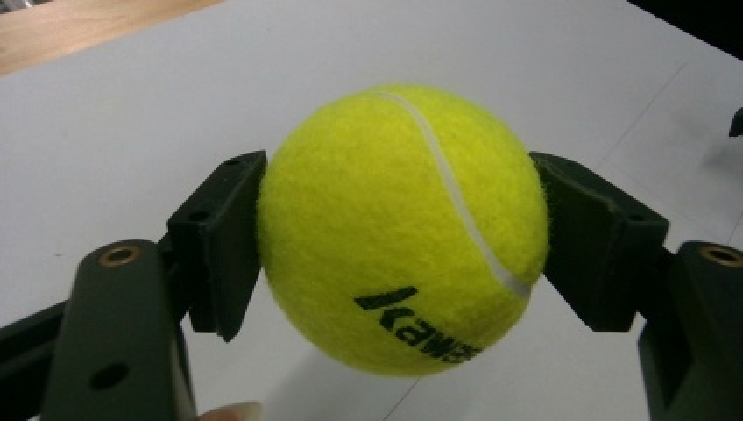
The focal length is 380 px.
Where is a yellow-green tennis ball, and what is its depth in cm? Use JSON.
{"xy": [403, 207], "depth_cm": 7.2}
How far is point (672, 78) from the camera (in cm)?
34.7
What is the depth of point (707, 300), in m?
0.061
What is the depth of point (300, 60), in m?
0.285
